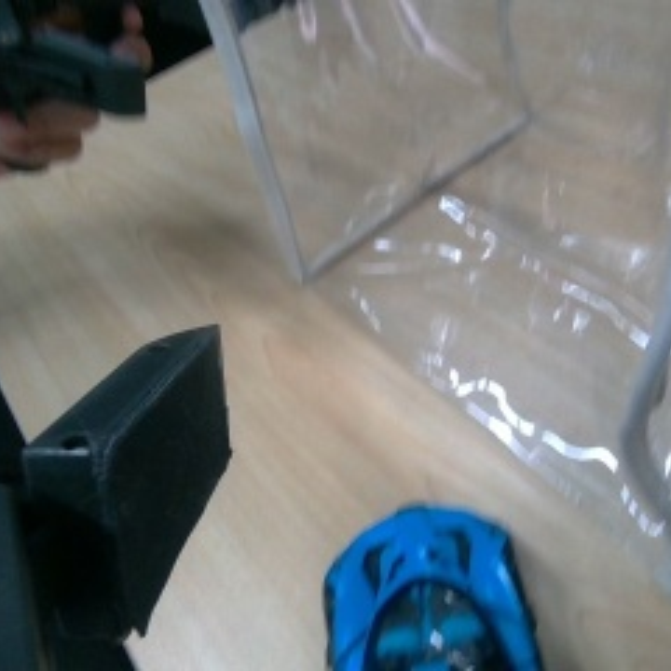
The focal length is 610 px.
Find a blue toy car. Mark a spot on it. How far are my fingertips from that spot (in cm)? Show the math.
Where the fingertips would meet: pixel (444, 370), depth ≈ 11.2 cm
Blue toy car: pixel (423, 594), depth ≈ 19.4 cm
Forward = object depth − fingertip depth = 19.4 − 11.2 = 8.2 cm
Right of the fingertips ≈ 0.0 cm
Down from the fingertips ≈ 7.7 cm
Straight-line distance = √(forward² + right² + down²) = √(8.2² + 0.0² + 7.7²) = 11.2 cm
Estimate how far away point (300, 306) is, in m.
0.342
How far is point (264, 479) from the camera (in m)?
0.269
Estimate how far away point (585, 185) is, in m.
0.361
